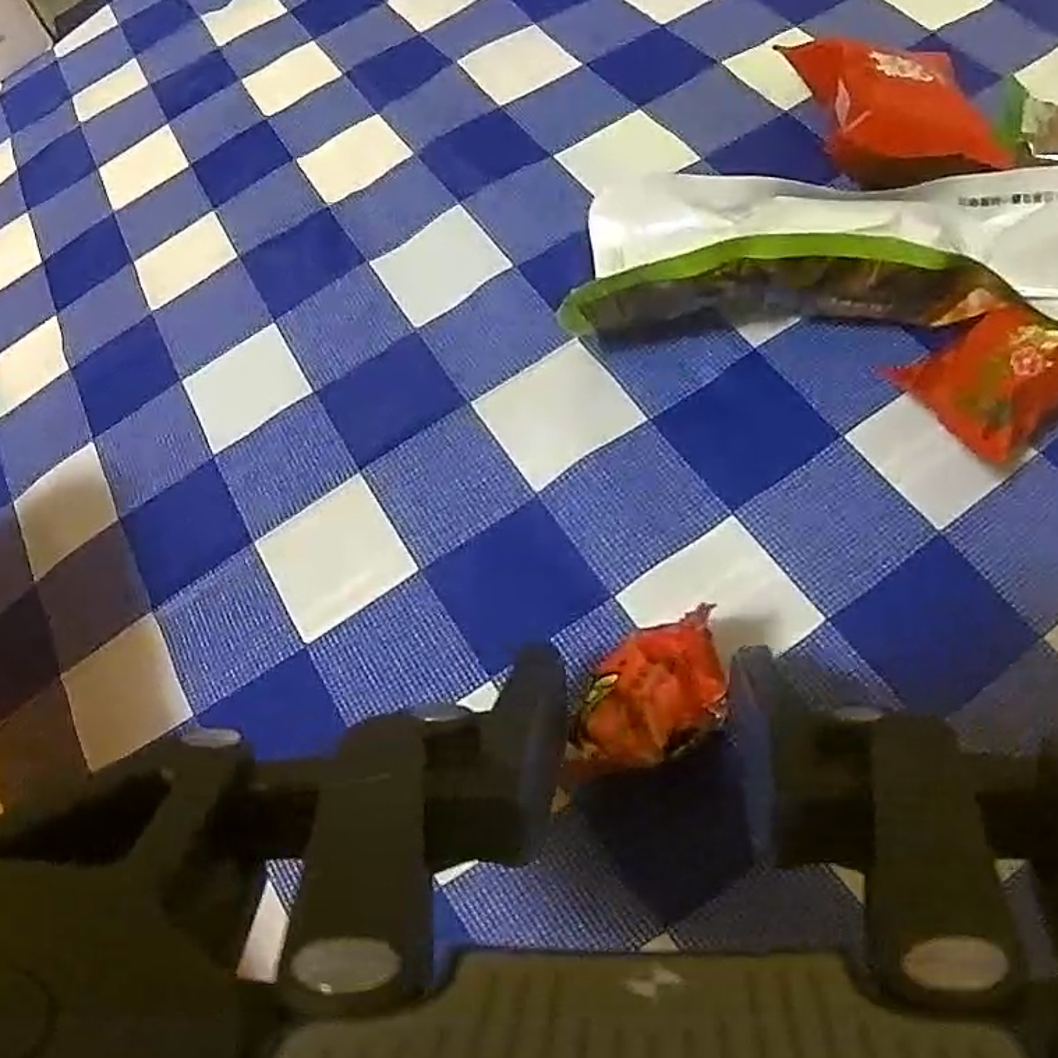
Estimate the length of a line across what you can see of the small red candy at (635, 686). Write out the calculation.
True size ≈ 2.0 cm
Opposite edges: (617, 644), (668, 760)
Size in pixels = √((668 - 617)² + (760 - 644)²) = 127 px
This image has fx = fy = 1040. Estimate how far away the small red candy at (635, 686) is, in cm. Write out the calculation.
Depth = focal length · true size / size in pixels = 1040 · 2.0 / 127 = 16.4 cm
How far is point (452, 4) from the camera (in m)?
0.31
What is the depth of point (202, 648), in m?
0.19
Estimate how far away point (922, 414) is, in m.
0.20
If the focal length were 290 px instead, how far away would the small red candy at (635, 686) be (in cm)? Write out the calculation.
Depth = focal length · true size / size in pixels = 290 · 2.0 / 127 = 4.6 cm
